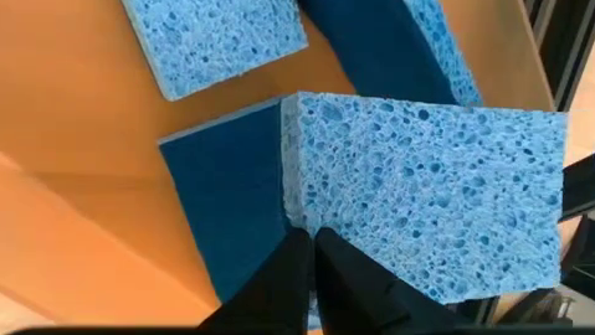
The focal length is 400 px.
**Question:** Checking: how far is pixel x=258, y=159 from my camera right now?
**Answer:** Roughly 7 inches from the viewpoint.

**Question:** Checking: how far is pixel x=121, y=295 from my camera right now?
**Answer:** Roughly 7 inches from the viewpoint.

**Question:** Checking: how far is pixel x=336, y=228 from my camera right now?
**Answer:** Roughly 4 inches from the viewpoint.

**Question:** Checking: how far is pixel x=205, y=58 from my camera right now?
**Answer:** Roughly 6 inches from the viewpoint.

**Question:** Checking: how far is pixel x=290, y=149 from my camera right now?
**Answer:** Roughly 4 inches from the viewpoint.

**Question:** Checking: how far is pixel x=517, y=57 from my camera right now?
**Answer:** Roughly 7 inches from the viewpoint.

